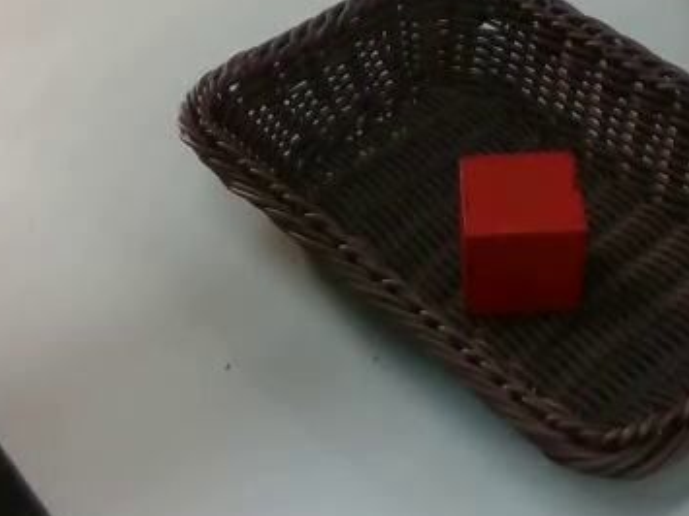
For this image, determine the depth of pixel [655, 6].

Depth: 682 mm.

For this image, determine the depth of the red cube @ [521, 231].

Depth: 473 mm.

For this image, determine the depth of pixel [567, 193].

Depth: 486 mm.

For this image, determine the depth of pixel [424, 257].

Depth: 538 mm.

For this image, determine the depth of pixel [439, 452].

Depth: 473 mm.

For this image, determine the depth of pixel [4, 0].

Depth: 742 mm.

